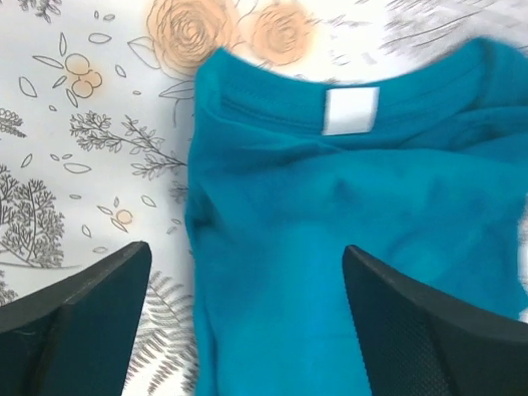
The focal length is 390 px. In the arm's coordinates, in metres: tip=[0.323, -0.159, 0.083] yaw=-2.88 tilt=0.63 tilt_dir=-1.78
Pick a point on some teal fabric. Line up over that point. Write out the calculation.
Teal fabric: at (427, 189)
Going straight down, the gripper lands at: (220, 222)
Error right in the image ≈ 0.089 m
Error up in the image ≈ 0.016 m
Image right, in the arm's axes = (cos(yaw), sin(yaw)) = (cos(-2.88), sin(-2.88)) = (-0.966, -0.259)
Image up, in the arm's axes = (-sin(yaw), cos(yaw)) = (0.259, -0.966)
Move = error right × image right + error up × image up = 0.089 × (-0.966, -0.259) + 0.016 × (0.259, -0.966) = (-0.082, -0.039) m
Target = tip + move = (0.323, -0.159) + (-0.082, -0.039) = (0.241, -0.198) m
Distance to move = √((-0.082)² + (-0.039)²) = 0.091 m
Lined up before the move (within 0.02 m)? 0.091 ≥ 0.02, so no
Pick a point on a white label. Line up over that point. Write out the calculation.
White label: at (351, 106)
Going straight down, the gripper lands at: (220, 222)
Error right in the image ≈ 0.072 m
Error up in the image ≈ 0.049 m
Image right, in the arm's axes = (cos(yaw), sin(yaw)) = (cos(-2.88), sin(-2.88)) = (-0.966, -0.259)
Image up, in the arm's axes = (-sin(yaw), cos(yaw)) = (0.259, -0.966)
Move = error right × image right + error up × image up = 0.072 × (-0.966, -0.259) + 0.049 × (0.259, -0.966) = (-0.057, -0.066) m
Target = tip + move = (0.323, -0.159) + (-0.057, -0.066) = (0.266, -0.225) m
Distance to move = √((-0.057)² + (-0.066)²) = 0.087 m
Lined up before the move (within 0.02 m)? 0.087 ≥ 0.02, so no
